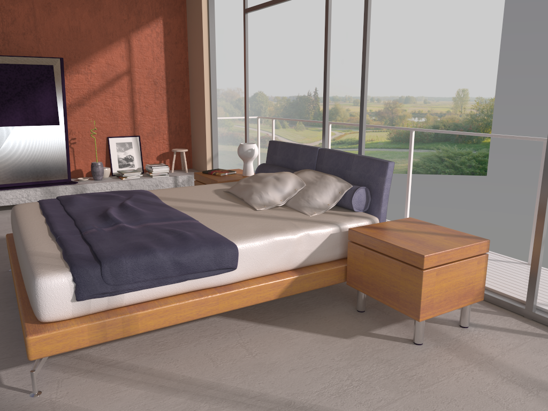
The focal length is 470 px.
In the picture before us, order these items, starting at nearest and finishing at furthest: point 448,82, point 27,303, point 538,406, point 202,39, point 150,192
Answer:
point 538,406 < point 27,303 < point 150,192 < point 202,39 < point 448,82

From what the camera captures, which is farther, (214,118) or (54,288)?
(214,118)

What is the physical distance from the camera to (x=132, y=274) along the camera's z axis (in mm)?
2429

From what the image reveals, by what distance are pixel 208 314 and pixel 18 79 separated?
4575 millimetres

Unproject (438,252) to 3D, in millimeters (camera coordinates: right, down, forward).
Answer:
(898, 255, 2589)

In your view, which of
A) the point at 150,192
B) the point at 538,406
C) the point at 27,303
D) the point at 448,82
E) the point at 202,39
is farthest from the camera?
the point at 448,82

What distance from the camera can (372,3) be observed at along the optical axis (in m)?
21.7

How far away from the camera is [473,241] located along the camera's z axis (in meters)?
2.79

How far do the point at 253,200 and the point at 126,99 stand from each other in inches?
157

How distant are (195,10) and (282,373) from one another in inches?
225

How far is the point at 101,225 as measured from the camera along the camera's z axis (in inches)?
117

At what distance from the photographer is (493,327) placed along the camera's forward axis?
2.93 metres

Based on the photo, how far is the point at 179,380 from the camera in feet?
7.83

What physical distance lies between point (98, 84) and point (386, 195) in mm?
4770

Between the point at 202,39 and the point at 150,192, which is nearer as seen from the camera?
the point at 150,192

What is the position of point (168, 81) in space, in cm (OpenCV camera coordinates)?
(-157, -184, 704)

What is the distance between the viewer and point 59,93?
5.94 meters

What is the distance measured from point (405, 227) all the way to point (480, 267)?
508 mm

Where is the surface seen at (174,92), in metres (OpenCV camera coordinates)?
(-1.49, -1.70, 7.12)

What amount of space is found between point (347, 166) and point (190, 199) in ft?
4.24

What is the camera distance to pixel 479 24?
69.8 ft

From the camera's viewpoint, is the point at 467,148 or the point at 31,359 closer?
the point at 31,359

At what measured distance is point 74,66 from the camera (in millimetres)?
6349
